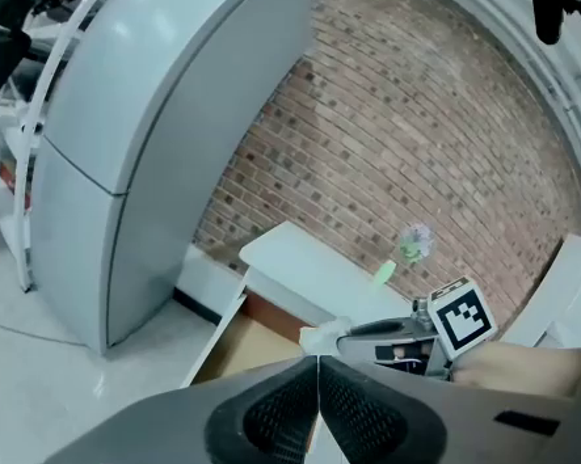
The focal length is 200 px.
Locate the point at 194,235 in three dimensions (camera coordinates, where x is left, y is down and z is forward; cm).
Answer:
(53.7, 0.9, 108.0)

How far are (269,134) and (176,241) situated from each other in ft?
2.193

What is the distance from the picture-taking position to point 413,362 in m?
0.178

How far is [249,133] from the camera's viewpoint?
37.76 inches

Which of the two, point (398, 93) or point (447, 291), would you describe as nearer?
point (447, 291)

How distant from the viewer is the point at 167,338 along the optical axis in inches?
33.16

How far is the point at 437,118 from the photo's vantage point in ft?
2.687

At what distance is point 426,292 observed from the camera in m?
0.975

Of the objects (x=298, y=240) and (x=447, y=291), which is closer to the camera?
(x=447, y=291)

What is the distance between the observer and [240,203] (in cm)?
102.3

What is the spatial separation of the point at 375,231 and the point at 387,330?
0.788 meters

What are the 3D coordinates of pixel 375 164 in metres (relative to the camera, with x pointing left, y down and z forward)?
(-0.410, -0.344, 0.909)

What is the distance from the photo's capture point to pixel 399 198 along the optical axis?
0.918 meters

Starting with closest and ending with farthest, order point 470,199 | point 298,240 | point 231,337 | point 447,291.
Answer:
1. point 447,291
2. point 231,337
3. point 298,240
4. point 470,199

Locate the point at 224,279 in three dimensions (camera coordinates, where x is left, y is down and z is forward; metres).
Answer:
(0.368, 0.258, 1.063)

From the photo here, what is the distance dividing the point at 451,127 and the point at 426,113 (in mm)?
164

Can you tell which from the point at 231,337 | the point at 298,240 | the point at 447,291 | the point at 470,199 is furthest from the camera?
the point at 470,199

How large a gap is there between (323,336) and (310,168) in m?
0.844

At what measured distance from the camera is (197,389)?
6.2 cm

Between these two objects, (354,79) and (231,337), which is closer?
(231,337)

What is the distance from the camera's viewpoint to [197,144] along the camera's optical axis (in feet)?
2.068

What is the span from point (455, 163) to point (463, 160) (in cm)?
5.9

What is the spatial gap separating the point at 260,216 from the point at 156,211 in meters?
0.500
